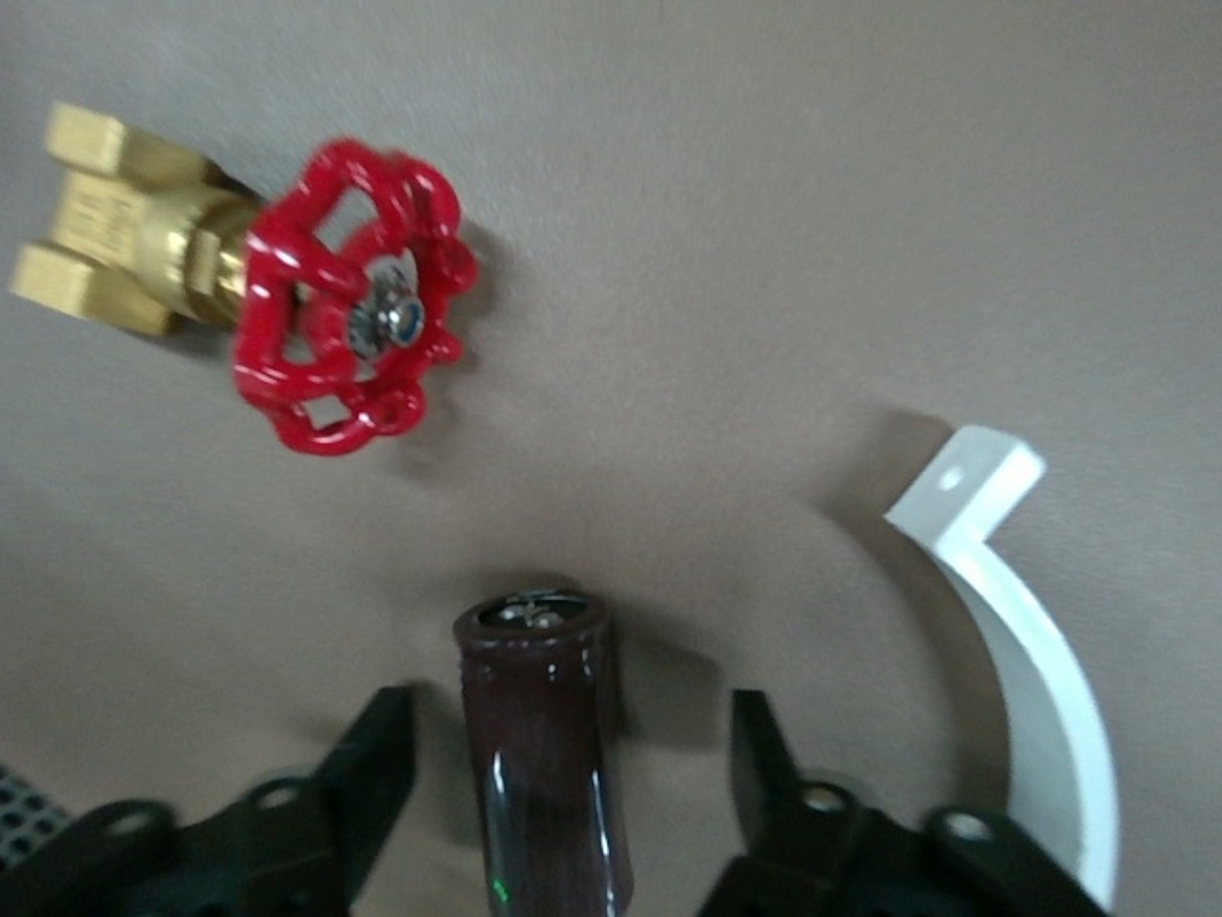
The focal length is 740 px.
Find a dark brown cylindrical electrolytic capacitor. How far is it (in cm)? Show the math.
Location: (545, 734)
Edges: (473, 764), (613, 749)
Size in pixels = √((613 - 473)² + (764 - 749)²) = 141 px
Real size ≈ 2.6 cm
Depth = focal length × real size / size in pixels = 740 × 2.6 / 141 = 13.6 cm
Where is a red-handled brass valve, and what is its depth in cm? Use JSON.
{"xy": [308, 287], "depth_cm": 10.4}
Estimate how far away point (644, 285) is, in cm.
14.8
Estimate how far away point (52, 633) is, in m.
0.153
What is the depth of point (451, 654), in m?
0.156
